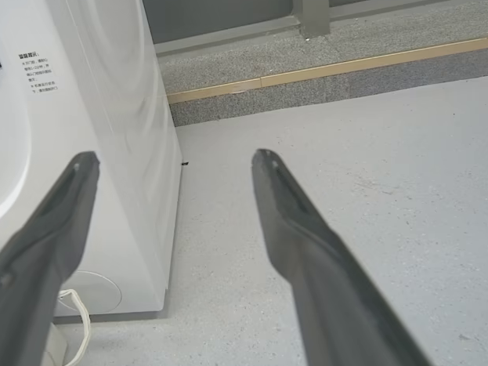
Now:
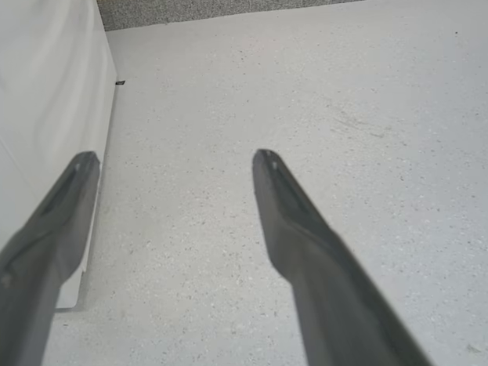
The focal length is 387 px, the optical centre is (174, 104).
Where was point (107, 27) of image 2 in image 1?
[174, 124]
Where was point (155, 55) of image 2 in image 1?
[211, 143]
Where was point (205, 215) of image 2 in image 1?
[254, 253]
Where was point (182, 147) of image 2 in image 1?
[235, 207]
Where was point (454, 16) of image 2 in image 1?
[453, 101]
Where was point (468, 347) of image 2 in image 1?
[459, 336]
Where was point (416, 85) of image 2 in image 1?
[420, 155]
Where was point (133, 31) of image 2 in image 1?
[193, 126]
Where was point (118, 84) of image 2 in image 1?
[183, 164]
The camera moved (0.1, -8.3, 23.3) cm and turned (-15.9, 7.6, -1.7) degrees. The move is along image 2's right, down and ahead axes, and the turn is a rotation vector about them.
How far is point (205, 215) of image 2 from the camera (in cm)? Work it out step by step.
In image 1: (254, 253)
Lens distortion: small
With the camera's turn undone = (254, 253) rotated by (15.9, -7.6, 1.7) degrees = (195, 139)
Parallax in y = 139 - 215 = -76 px
Pixels from centre = 139 - 104 = 35 px
Depth = (focal length · move down - pixels from centre · move ahead) / parallax = (387 · (-8.3) - 35 · 23.3) / (-76) = (-3212.1 - 815.5) / (-76) = -4027.6 / (-76) = 53.0 cm
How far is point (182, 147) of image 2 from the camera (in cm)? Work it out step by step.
In image 1: (235, 207)
Lens distortion: small
With the camera's turn undone = (235, 207) rotated by (15.9, -7.6, 1.7) degrees = (180, 98)
Parallax in y = 98 - 147 = -49 px
Pixels from centre = 98 - 104 = -6 px
Depth = (focal length · move down - pixels from centre · move ahead) / parallax = (387 · (-8.3) - (-6) · 23.3) / (-49) = (-3212.1 - (-139.8)) / (-49) = -3072.3 / (-49) = 62.7 cm
